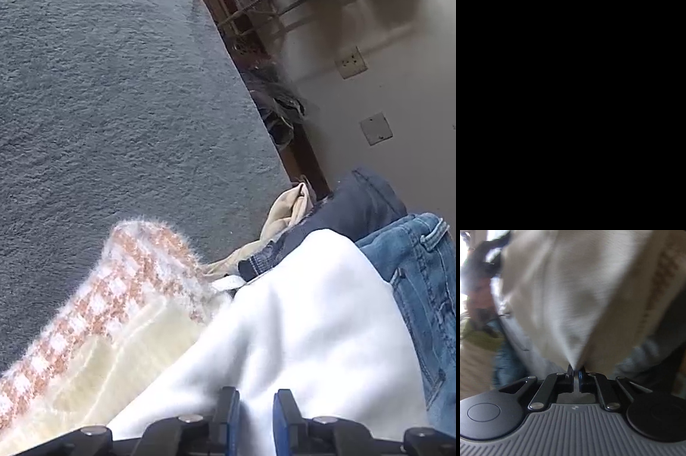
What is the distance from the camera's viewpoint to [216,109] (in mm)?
443

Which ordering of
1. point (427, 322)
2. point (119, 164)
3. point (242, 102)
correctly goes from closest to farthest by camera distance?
point (119, 164) < point (427, 322) < point (242, 102)

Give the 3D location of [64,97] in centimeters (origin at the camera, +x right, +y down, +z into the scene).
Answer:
(-11.2, -9.2, 28.3)

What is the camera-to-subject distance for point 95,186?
298mm

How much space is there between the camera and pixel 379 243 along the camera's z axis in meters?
0.37

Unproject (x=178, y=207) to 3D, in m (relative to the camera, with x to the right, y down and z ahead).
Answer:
(-0.040, -0.017, 0.366)

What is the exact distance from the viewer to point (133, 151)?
13.18 inches

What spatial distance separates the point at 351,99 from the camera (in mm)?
1314

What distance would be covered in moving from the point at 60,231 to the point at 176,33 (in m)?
0.25

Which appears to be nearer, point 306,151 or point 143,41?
point 143,41

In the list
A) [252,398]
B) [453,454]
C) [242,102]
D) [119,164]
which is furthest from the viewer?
[242,102]

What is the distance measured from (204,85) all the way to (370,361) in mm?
351

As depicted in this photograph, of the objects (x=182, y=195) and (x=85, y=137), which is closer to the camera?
(x=85, y=137)

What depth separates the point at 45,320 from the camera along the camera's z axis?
0.25m

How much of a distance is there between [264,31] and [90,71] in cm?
123.5

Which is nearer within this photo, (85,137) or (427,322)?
(85,137)

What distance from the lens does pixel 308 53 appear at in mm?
1341

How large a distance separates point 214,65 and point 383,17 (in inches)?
38.10

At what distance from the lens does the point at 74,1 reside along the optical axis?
0.30 metres

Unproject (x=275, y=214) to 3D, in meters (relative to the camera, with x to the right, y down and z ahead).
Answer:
(0.051, -0.014, 0.482)

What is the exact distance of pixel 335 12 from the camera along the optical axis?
124.5cm

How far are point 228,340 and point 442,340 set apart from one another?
0.34m

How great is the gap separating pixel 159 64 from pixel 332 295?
294 mm
